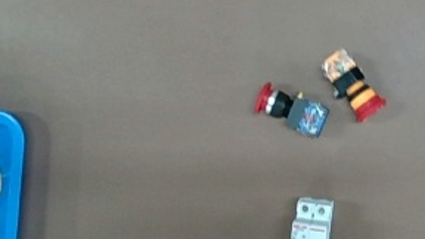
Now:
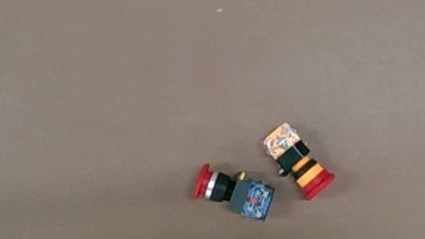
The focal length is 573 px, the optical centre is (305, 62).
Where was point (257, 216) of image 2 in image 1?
[311, 132]
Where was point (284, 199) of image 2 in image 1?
[337, 119]
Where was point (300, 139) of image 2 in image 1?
[355, 65]
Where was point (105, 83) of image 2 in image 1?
[182, 5]
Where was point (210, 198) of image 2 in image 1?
[269, 113]
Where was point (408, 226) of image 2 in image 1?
out of view
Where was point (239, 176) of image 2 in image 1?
[297, 95]
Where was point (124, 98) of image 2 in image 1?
[198, 19]
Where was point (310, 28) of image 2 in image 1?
out of view
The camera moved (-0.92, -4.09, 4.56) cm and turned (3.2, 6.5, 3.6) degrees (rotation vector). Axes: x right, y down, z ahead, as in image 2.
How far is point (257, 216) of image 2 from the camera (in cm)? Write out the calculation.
Same point in image 1: (311, 132)
Lens distortion: small
With the camera's turn undone = (311, 132) rotated by (-3.2, -6.5, -3.6) degrees = (251, 167)
Disparity in y = 167 − 216 = -49 px
Pixels from centre = 167 − 62 = 105 px
Depth = (focal length × move down − pixels from centre × move ahead) / disparity = (573 × (-4.09) − 105 × 4.56) / (-49) = (-2343.57 − 478.8) / (-49) = -2822.37 / (-49) = 57.6 cm
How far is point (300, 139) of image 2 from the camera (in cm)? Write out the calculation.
Same point in image 1: (355, 65)
Lens distortion: small
With the camera's turn undone = (355, 65) rotated by (-3.2, -6.5, -3.6) degrees = (291, 96)
Disparity in y = 96 − 139 = -43 px
Pixels from centre = 96 − 62 = 34 px
Depth = (focal length × move down − pixels from centre × move ahead) / disparity = (573 × (-4.09) − 34 × 4.56) / (-43) = (-2343.57 − 155.04) / (-43) = -2498.61 / (-43) = 58.1 cm
